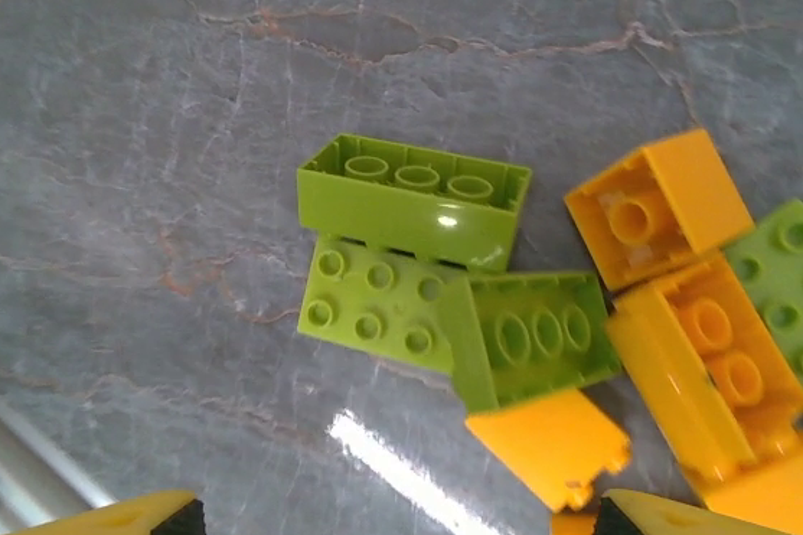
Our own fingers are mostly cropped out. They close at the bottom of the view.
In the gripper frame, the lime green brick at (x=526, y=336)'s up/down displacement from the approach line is 0.3 centimetres up.
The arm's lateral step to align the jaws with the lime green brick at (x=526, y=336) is 3.2 centimetres right.
